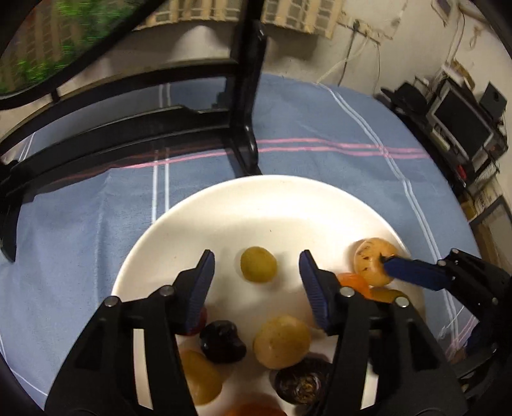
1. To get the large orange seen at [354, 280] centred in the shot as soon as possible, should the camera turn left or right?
right
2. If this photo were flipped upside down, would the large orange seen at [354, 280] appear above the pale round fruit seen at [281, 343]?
no
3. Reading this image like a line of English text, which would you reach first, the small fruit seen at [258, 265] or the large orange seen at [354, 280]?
the small fruit
